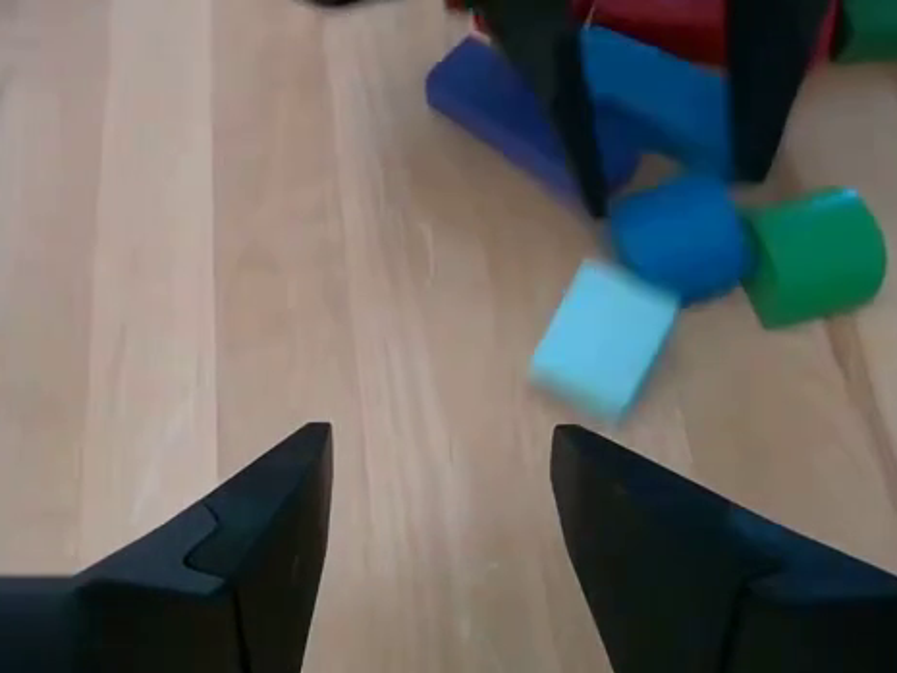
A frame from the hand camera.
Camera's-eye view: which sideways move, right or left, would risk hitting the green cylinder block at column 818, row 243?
right
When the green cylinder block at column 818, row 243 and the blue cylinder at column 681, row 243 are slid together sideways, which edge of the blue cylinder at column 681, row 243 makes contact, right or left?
right
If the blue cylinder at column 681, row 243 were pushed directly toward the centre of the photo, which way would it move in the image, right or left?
left
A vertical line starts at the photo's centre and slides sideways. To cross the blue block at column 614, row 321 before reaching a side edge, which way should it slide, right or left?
right
